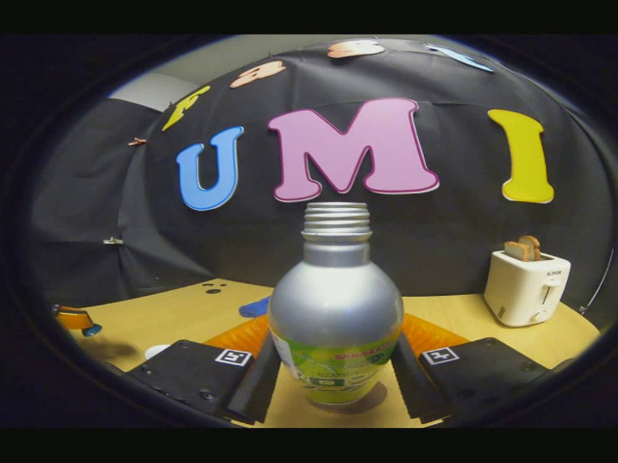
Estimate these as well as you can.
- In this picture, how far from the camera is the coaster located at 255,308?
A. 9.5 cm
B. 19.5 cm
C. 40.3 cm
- C.
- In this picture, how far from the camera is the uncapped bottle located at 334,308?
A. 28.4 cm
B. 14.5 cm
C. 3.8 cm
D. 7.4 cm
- D.
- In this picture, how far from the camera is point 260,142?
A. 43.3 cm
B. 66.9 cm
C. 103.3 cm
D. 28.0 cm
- A.
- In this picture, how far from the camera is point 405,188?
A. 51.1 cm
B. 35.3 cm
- B.
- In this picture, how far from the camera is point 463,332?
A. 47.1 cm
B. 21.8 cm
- B.
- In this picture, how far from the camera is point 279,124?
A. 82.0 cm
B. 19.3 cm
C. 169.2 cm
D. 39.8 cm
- D.
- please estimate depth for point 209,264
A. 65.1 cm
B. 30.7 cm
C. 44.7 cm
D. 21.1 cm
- A.
